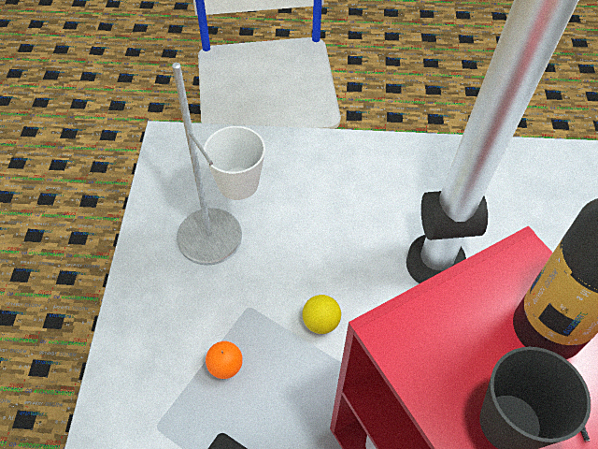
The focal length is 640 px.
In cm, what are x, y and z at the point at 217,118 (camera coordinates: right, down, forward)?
(-25.8, -33.5, 200.6)

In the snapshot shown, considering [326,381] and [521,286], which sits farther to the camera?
[326,381]

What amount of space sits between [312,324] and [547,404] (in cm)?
50.8

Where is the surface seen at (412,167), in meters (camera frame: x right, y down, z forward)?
(0.235, -0.117, 1.335)

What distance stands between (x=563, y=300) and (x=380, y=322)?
19.0cm

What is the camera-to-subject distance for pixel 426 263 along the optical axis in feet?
3.806

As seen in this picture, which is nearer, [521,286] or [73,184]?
[521,286]

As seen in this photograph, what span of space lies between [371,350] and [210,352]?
1.435ft

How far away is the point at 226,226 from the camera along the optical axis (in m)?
1.232

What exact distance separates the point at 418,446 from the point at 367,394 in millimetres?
90

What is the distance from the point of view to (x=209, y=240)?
1.213 meters

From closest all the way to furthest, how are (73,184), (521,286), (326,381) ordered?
(521,286) → (326,381) → (73,184)

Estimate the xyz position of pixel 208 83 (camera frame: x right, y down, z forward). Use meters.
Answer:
(-0.297, -0.463, 2.091)

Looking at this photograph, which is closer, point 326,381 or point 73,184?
point 326,381

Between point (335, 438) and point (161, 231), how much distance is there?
0.512 m

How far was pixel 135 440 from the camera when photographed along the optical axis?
3.341ft

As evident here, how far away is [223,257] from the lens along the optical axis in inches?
47.02

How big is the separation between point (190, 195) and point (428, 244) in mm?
486

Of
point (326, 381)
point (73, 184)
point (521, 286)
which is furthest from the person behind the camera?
point (73, 184)

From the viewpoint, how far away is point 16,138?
255.6 centimetres

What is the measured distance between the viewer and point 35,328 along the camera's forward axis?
2.095 metres

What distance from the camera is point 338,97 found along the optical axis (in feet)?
8.847

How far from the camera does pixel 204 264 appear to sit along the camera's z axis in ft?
3.917
